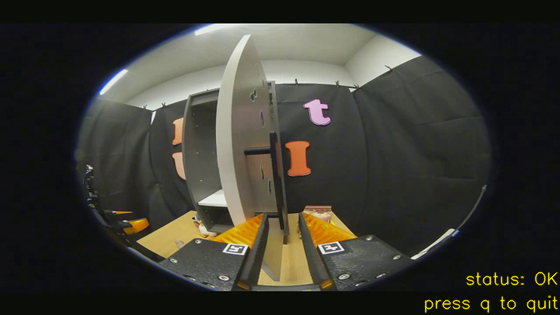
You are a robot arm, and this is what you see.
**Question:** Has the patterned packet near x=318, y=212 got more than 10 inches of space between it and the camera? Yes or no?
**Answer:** Yes

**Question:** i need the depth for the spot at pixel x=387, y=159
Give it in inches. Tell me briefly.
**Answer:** Looks like 30.8 inches.

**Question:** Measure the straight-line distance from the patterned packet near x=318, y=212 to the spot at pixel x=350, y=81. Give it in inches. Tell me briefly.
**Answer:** I'd say 56.9 inches.

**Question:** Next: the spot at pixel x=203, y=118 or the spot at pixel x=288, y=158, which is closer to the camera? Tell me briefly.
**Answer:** The spot at pixel x=203, y=118 sits closer.

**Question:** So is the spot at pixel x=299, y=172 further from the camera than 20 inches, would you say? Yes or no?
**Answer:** Yes

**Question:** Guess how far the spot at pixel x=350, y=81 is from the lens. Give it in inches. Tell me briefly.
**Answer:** About 35.6 inches.

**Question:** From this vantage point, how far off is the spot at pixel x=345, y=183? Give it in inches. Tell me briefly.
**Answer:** Its depth is about 38.1 inches.

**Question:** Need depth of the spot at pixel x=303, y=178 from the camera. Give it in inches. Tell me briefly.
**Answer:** Around 39.4 inches.

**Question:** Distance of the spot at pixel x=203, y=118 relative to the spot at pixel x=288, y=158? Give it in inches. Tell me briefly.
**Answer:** About 26.4 inches apart.

